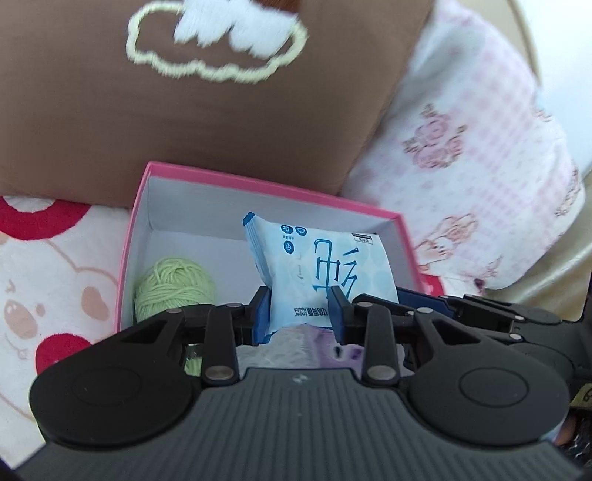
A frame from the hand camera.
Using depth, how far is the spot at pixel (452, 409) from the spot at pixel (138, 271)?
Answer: 25.9 cm
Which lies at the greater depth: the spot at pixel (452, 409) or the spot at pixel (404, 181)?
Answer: the spot at pixel (404, 181)
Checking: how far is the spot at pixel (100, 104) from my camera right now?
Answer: 17.9 cm
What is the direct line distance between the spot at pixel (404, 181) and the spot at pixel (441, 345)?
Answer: 29.3 cm
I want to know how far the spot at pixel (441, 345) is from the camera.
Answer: 6.7 cm
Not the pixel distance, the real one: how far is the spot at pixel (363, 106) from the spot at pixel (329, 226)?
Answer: 14.5 cm
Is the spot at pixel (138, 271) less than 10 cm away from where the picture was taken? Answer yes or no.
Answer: no
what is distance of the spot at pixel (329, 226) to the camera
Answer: 32.8 cm
